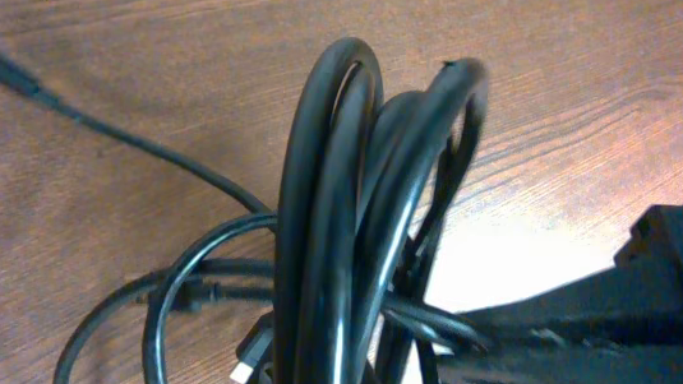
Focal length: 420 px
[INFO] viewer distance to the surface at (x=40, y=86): 0.197 m
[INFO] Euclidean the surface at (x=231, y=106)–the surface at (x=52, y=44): 0.092 m
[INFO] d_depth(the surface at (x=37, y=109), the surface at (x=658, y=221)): 0.054 m
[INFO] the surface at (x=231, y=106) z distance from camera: 0.237 m
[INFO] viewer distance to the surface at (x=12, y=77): 0.193 m
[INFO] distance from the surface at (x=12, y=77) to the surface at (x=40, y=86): 0.012 m
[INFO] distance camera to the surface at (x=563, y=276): 0.334 m
